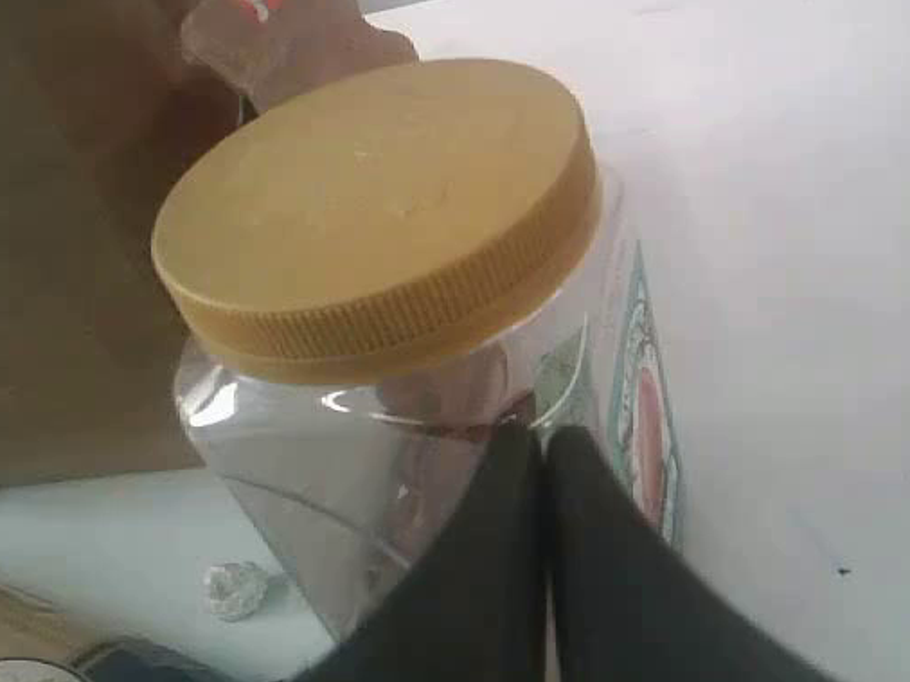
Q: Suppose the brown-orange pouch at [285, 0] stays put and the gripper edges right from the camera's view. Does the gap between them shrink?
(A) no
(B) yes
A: A
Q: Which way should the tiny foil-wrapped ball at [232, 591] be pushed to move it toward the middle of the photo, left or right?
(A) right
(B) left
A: A
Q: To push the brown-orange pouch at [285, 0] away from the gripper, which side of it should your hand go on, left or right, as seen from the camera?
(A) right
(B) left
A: A
